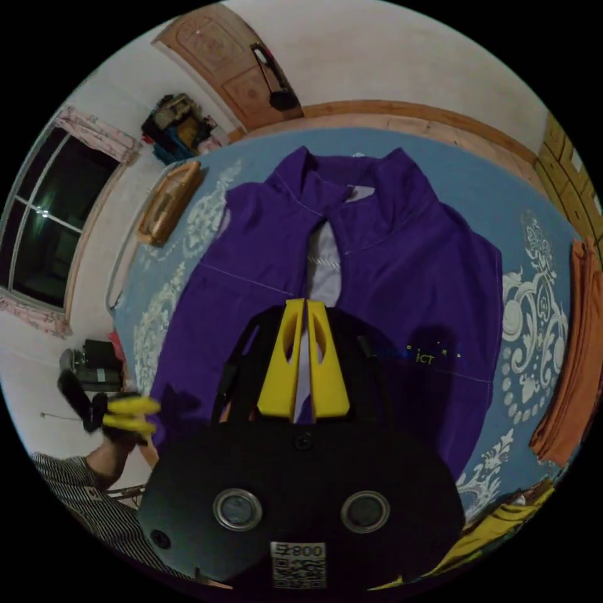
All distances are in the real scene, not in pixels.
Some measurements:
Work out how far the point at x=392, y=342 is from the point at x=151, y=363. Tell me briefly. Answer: About 585 millimetres, straight-line.
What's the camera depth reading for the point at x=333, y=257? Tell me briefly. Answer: Somewhere near 237 millimetres.
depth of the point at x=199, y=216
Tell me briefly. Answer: It's 408 millimetres away.
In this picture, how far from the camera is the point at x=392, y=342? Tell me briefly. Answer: Its depth is about 180 millimetres.
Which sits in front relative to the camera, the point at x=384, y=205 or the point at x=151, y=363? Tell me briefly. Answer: That's the point at x=384, y=205.
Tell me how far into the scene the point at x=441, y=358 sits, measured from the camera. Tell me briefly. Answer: Somewhere near 154 millimetres.
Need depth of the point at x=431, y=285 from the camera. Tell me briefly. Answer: 172 millimetres or so.
